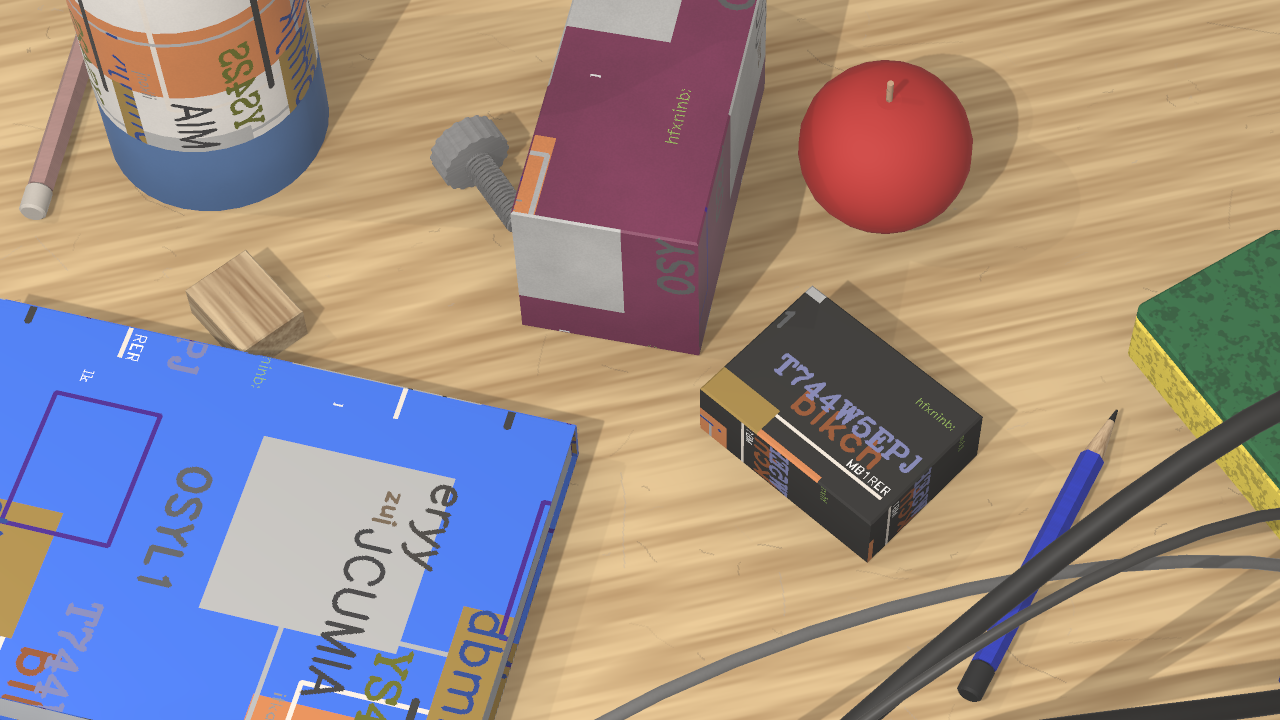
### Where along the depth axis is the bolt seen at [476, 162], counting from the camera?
113.9 cm

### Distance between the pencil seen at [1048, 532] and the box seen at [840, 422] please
8.5 cm

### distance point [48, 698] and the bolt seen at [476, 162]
26.7 cm

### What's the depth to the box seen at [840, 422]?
106.2 cm

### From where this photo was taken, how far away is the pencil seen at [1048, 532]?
106.1 cm

